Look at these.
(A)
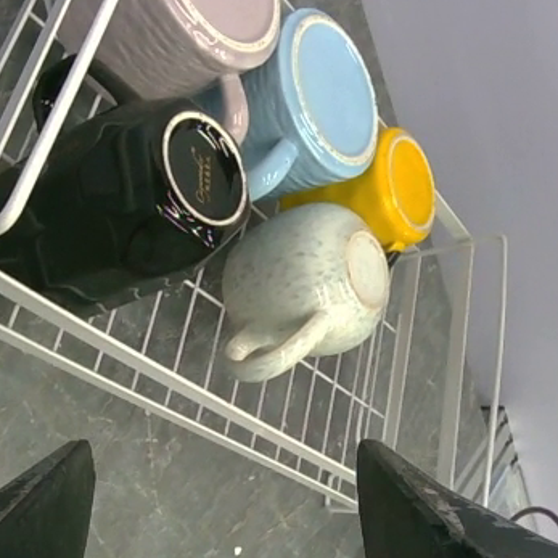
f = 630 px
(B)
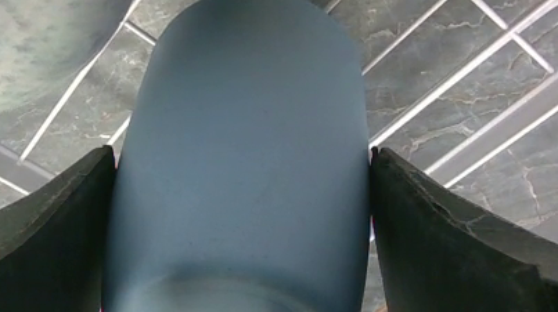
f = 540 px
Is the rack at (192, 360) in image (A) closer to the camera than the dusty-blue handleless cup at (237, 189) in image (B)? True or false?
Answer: False.
